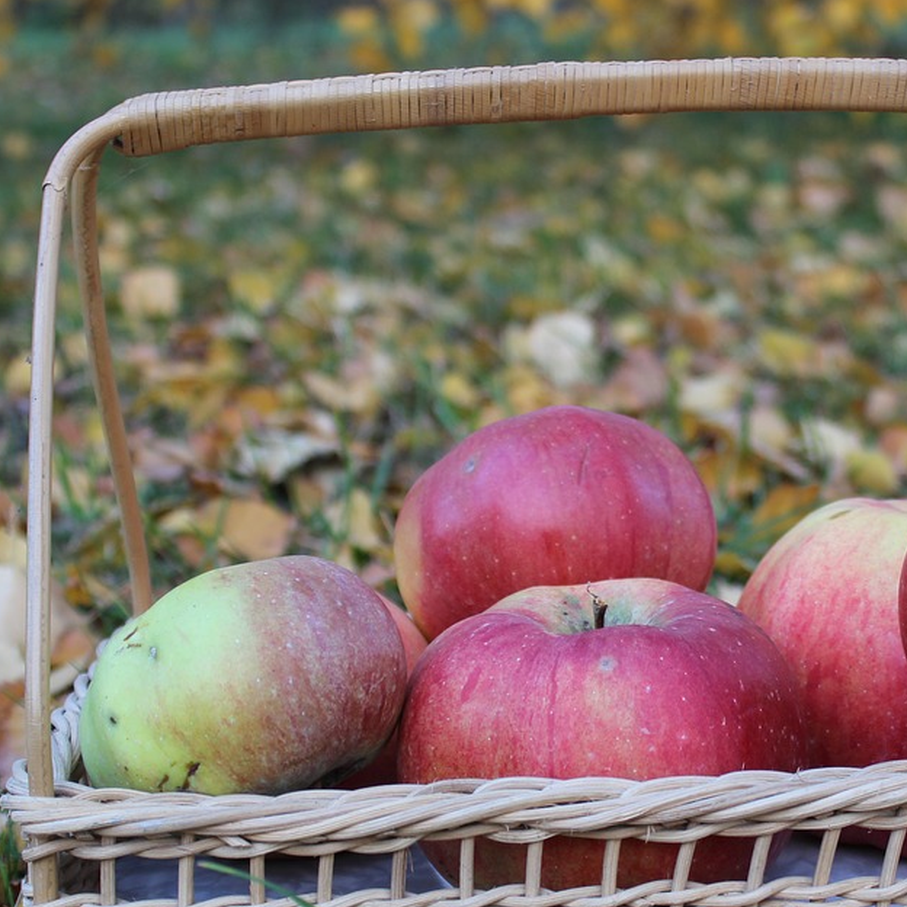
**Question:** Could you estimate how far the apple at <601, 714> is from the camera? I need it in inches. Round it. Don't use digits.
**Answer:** eighteen inches

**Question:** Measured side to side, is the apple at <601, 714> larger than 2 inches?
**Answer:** yes

